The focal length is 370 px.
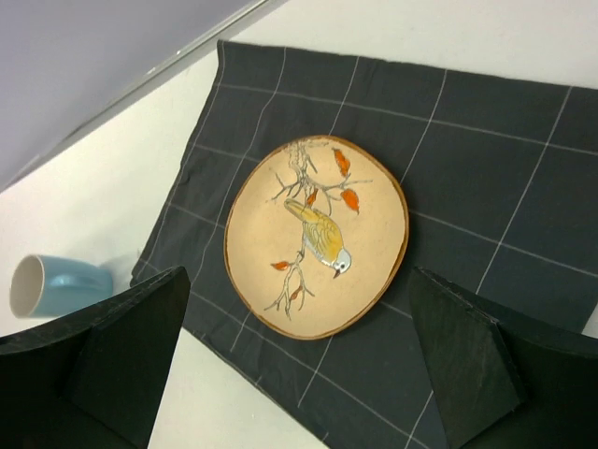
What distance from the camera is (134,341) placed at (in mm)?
102

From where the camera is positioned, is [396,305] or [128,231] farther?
[128,231]

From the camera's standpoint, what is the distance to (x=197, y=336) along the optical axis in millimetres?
435

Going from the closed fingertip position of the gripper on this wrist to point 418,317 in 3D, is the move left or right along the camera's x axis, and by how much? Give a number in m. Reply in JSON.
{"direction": "right", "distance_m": 0.045}

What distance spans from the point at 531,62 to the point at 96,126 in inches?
25.80

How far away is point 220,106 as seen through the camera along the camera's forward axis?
489 millimetres

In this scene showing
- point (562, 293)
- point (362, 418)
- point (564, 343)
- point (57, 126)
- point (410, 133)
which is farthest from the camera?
point (57, 126)

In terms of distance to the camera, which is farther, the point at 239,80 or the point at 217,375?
the point at 239,80

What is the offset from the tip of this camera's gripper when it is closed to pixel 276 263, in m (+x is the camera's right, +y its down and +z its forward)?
(-0.021, 0.022, 0.242)

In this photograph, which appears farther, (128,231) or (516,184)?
(128,231)

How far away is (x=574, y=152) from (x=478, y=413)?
0.28 metres

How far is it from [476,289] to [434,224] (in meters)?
0.06

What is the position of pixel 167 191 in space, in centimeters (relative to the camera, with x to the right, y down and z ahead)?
(-17.9, -4.4, 51.3)

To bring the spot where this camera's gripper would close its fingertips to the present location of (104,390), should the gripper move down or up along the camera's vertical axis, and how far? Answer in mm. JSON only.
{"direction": "down", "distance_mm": 19}

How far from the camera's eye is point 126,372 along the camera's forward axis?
0.10 m

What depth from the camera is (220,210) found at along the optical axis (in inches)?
17.76

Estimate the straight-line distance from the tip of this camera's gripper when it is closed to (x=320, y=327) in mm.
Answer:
211

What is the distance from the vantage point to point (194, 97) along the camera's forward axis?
0.52 metres

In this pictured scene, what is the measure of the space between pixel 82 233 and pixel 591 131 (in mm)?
666

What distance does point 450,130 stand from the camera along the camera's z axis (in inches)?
13.10

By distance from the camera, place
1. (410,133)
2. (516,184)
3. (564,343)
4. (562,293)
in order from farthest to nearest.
1. (410,133)
2. (516,184)
3. (562,293)
4. (564,343)

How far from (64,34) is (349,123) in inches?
16.85

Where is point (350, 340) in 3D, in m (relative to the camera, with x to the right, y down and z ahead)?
(0.051, 0.108, 0.341)

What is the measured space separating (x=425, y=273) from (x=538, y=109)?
256 mm

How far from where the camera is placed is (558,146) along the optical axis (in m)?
0.29

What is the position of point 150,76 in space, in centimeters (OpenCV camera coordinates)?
(-23.6, -24.0, 59.6)

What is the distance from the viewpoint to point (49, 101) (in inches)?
24.50
